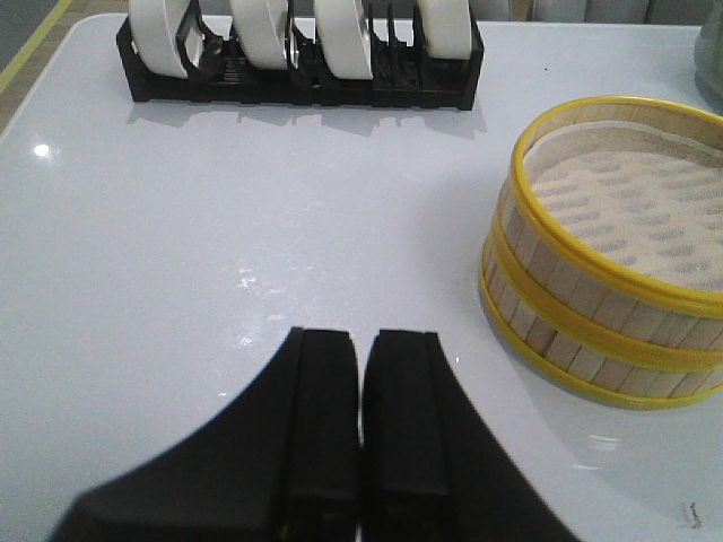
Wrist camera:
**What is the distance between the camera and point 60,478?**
14.3 in

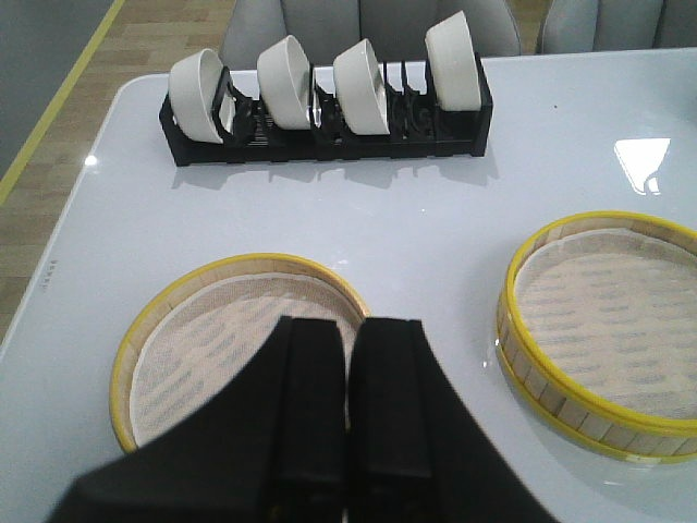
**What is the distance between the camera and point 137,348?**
18.5 in

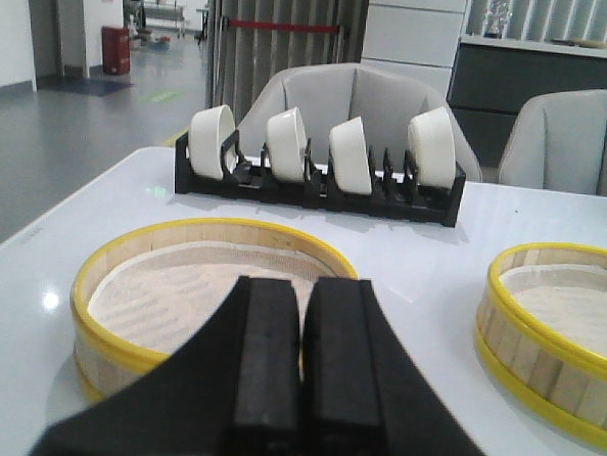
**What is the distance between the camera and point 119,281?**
17.0 in

